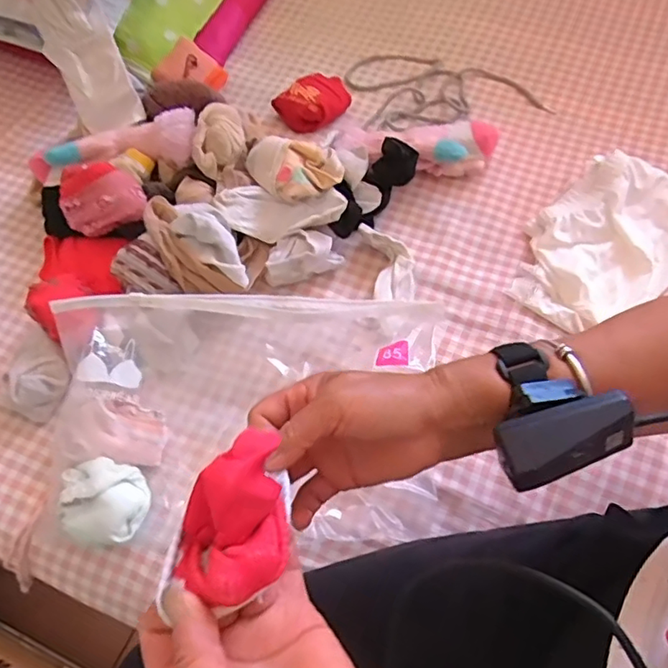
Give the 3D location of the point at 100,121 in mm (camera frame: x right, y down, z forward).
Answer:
(-276, -251, 659)

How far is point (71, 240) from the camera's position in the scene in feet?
2.009

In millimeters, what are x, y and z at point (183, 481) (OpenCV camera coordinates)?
(-138, 135, 512)

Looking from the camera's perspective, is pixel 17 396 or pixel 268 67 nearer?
pixel 17 396

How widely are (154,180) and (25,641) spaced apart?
1.789 feet

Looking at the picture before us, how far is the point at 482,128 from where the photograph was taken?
0.651m

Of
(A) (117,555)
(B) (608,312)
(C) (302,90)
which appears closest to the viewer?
(A) (117,555)

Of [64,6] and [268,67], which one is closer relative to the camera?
[64,6]

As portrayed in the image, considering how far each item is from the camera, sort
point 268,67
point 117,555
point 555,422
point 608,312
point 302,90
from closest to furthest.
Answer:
1. point 555,422
2. point 117,555
3. point 608,312
4. point 302,90
5. point 268,67

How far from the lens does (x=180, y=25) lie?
744 mm

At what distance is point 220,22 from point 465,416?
70.7 cm

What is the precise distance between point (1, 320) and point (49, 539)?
24.5cm

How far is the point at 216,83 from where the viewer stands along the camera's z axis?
73.6 centimetres

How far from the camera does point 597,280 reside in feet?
1.927

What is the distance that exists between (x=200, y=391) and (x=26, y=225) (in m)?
0.306

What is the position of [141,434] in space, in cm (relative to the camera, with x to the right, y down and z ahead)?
(-17.5, 9.2, 50.9)

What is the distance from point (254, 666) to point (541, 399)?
19.7 centimetres

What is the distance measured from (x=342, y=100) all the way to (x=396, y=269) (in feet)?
0.879

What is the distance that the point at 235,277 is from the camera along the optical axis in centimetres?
56.8

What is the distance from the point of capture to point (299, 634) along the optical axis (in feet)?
0.894

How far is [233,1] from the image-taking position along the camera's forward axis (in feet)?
2.598

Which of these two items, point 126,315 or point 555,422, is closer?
point 555,422

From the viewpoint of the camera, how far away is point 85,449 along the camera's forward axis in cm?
49.7
